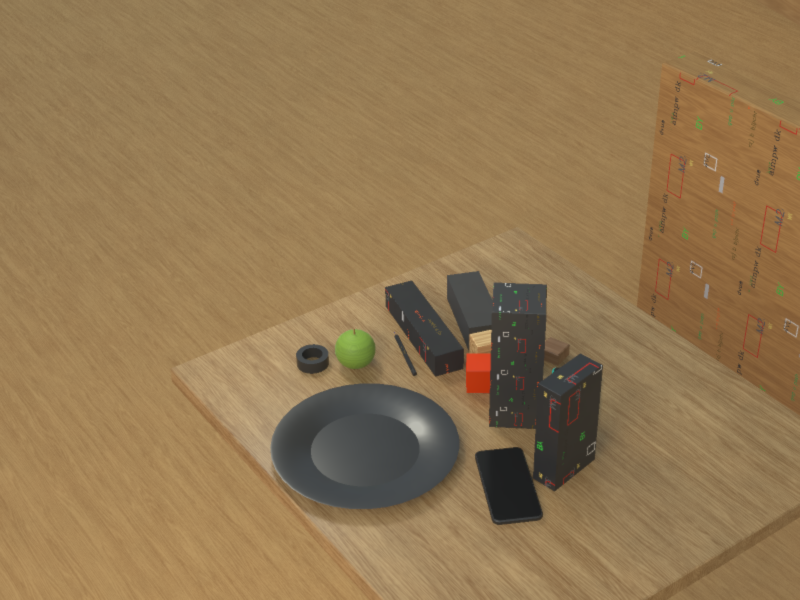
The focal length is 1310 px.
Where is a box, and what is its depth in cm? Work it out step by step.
Position in the image: (516, 353)
Opposite edges: (514, 427), (520, 283)
Size in the image = √((520 - 514)² + (427 - 283)²) = 144 px
True size ≈ 21.6 cm
Depth = focal length × true size / size in the image = 1310 × 21.6 / 144 = 196.5 cm
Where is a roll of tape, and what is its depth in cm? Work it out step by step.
Position in the image: (312, 364)
Opposite edges: (296, 359), (328, 359)
Size in the image = 328 - 296 = 32 px
True size ≈ 4.9 cm
Depth = focal length × true size / size in the image = 1310 × 4.9 / 32 = 200.6 cm
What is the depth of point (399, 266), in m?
3.72
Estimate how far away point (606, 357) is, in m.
2.02
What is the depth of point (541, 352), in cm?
180.8
